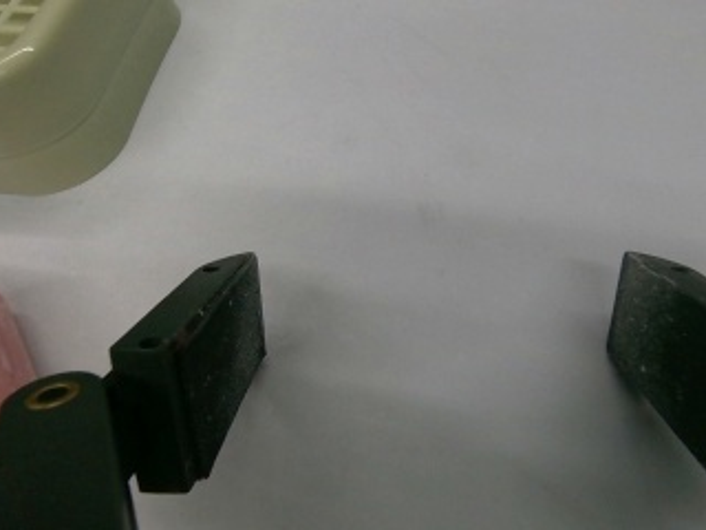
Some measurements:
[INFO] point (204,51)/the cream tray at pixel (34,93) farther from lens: Point (204,51).
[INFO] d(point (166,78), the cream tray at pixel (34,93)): 4.3 centimetres.
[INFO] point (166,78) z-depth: 15.1 centimetres.
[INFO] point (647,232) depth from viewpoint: 11.1 centimetres.
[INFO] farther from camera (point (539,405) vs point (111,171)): Point (111,171).
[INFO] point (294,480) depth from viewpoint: 9.5 centimetres.
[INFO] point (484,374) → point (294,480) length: 4.4 centimetres.
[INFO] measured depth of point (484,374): 10.0 centimetres.
